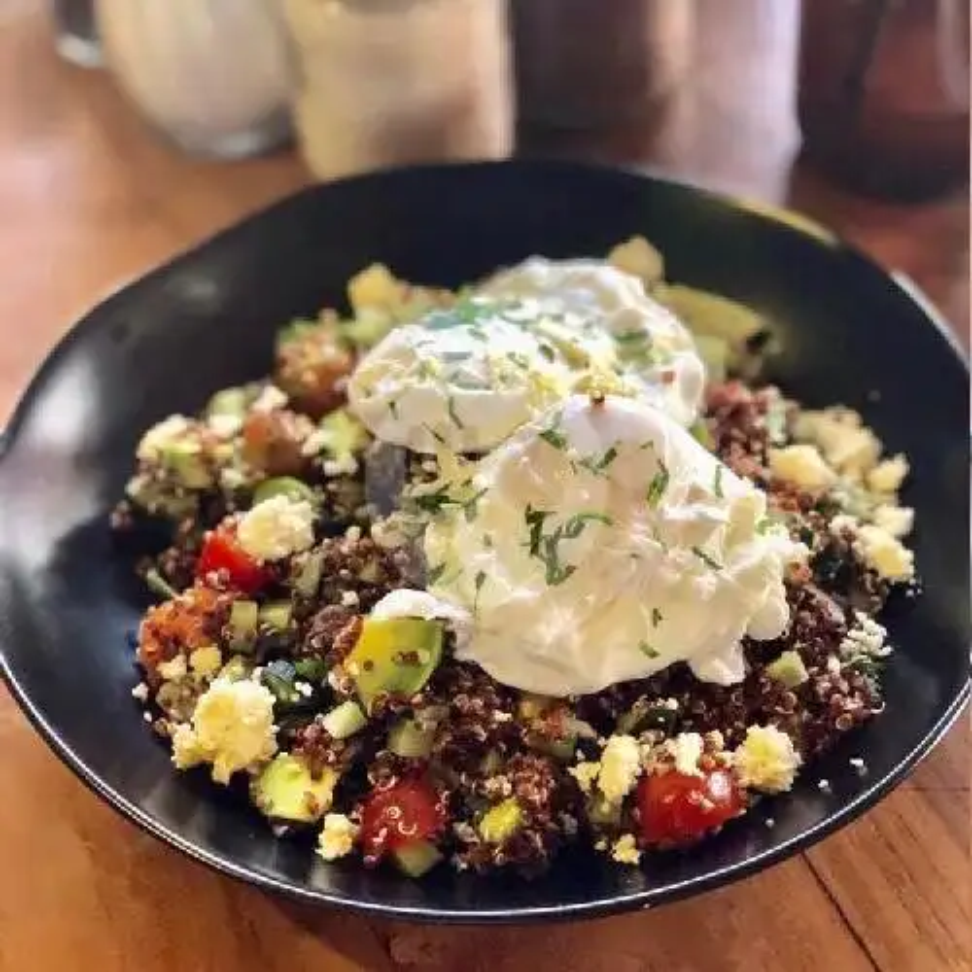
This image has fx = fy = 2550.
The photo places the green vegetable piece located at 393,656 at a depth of 57 centimeters.
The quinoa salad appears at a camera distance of 57 centimeters.
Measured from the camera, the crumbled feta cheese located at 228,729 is 57 centimeters away.
